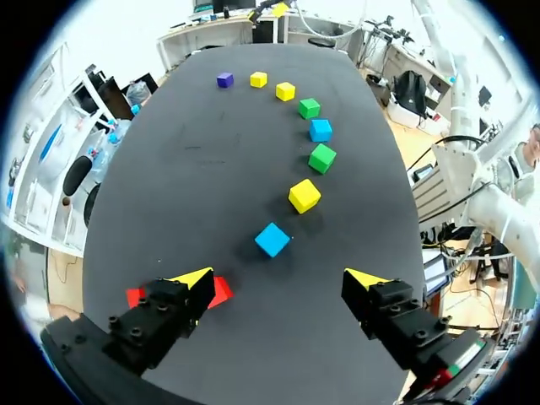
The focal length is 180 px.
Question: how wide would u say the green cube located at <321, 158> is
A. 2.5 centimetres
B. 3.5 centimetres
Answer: B.

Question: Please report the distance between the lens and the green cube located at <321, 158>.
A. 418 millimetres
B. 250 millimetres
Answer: B.

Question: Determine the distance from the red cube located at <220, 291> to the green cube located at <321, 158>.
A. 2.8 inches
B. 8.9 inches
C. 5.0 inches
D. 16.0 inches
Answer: B.

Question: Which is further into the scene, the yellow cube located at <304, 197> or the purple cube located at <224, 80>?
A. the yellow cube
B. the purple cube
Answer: B.

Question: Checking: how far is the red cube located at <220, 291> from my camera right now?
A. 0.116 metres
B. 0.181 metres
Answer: B.

